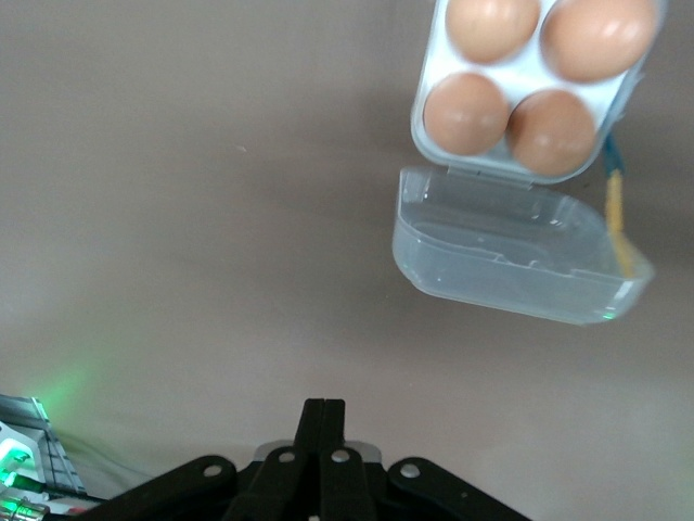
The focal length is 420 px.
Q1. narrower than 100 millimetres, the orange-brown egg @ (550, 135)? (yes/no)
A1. yes

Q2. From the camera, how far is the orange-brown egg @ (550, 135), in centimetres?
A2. 20.2 centimetres

